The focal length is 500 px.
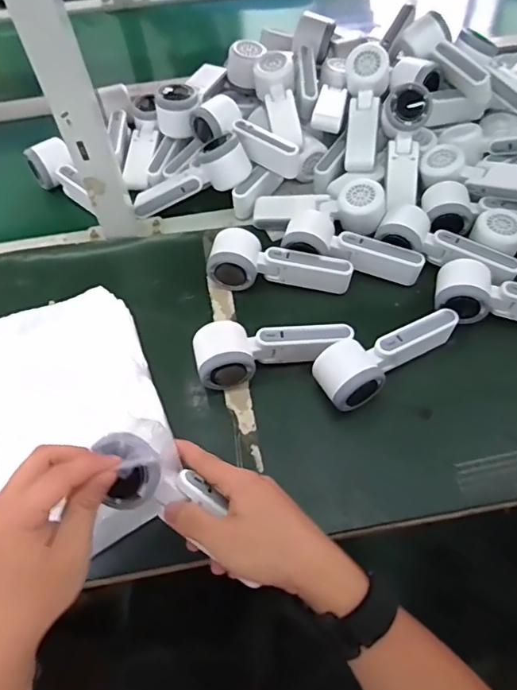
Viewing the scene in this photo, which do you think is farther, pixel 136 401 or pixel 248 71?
pixel 248 71

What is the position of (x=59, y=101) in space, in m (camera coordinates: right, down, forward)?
(-0.197, -0.241, 0.498)

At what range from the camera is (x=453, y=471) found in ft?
1.588

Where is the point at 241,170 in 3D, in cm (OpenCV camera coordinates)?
(-2.2, -22.6, 64.7)

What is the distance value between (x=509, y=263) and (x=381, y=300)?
0.489 feet

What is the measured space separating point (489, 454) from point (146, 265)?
0.447m

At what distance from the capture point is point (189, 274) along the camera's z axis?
0.624 metres

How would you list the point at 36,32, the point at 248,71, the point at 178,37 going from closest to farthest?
1. the point at 36,32
2. the point at 248,71
3. the point at 178,37

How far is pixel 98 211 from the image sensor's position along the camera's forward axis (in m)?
0.618

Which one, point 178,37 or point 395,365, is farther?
point 178,37

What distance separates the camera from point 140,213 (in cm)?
67.3

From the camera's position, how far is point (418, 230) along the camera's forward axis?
59.9cm

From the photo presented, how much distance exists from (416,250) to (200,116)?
0.335 metres

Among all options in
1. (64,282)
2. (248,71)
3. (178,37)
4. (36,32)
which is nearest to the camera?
(36,32)

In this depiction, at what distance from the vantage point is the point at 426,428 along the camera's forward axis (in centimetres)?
51.5

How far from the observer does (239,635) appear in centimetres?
59.2

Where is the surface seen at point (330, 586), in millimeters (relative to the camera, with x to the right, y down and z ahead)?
(49, 162, 335)

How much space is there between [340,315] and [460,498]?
0.810ft

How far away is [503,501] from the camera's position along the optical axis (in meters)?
0.473

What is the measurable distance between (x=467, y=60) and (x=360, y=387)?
0.464 m

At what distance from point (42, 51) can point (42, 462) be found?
37.7 cm

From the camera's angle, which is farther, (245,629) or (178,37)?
(178,37)

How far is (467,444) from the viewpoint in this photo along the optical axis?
50.6 cm
